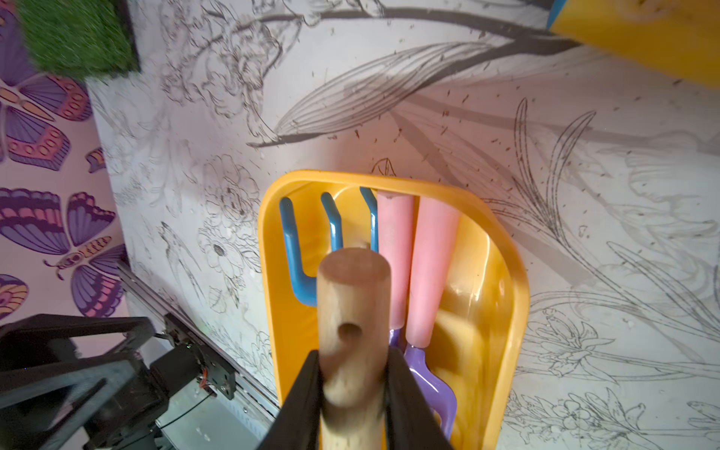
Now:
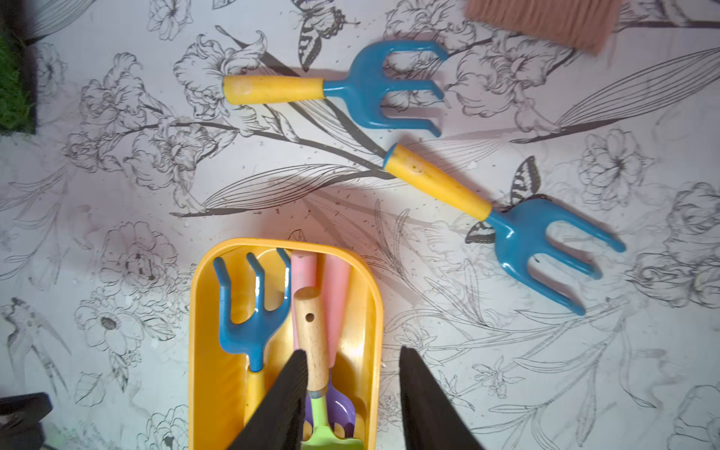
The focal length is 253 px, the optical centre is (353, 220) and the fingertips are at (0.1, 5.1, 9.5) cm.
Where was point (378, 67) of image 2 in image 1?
out of view
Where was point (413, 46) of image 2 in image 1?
out of view
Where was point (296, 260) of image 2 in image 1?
[384, 202]
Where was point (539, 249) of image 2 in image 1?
out of view
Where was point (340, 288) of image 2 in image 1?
[440, 244]
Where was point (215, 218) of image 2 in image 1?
[287, 146]
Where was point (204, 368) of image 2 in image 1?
[281, 314]
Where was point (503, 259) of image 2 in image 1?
out of view
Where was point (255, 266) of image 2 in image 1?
[329, 210]
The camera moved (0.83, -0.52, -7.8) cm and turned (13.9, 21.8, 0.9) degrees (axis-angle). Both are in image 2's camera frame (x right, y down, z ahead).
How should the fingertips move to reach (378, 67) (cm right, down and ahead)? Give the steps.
Match in image 1: out of view, so can't triangulate
Estimated depth ~ 22.5 cm
Right of the camera ~ 2.2 cm
Down from the camera ~ -12.7 cm
From the fingertips = (right, down, depth) - fingertips = (2.2, -12.7, 22.5) - (0.1, 5.1, 9.5) = (2.1, -17.8, 13.0) cm
Would the fingertips close on that exact spot? no
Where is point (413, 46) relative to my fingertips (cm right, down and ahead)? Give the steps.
Match in image 1: out of view, so can't triangulate
Estimated depth ~ 22.7 cm
Right of the camera ~ 5.4 cm
Down from the camera ~ -14.5 cm
From the fingertips = (right, down, depth) - fingertips = (5.4, -14.5, 22.7) - (0.1, 5.1, 9.5) = (5.3, -19.6, 13.2) cm
Would the fingertips close on that exact spot? no
